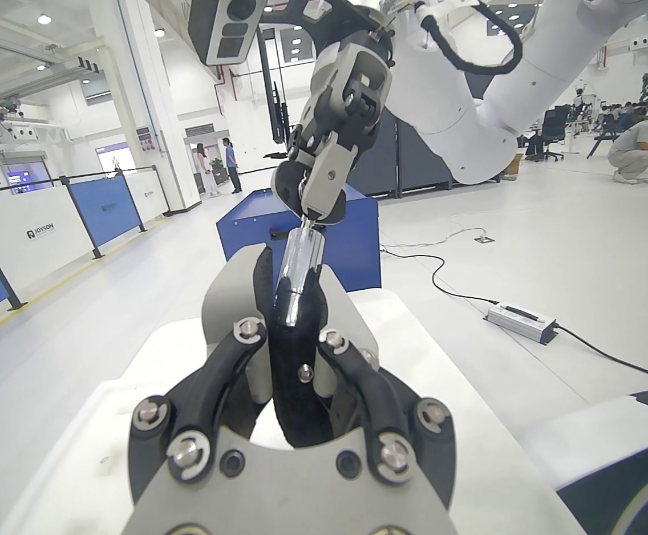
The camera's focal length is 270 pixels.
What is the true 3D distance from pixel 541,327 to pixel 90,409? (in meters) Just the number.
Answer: 1.615
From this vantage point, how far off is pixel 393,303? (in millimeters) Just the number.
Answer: 628
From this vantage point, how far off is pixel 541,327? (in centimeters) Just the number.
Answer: 127.8
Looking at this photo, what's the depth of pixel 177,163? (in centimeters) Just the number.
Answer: 561.8
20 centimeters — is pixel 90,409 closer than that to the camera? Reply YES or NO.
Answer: NO
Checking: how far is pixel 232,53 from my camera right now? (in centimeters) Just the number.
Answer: 18.1
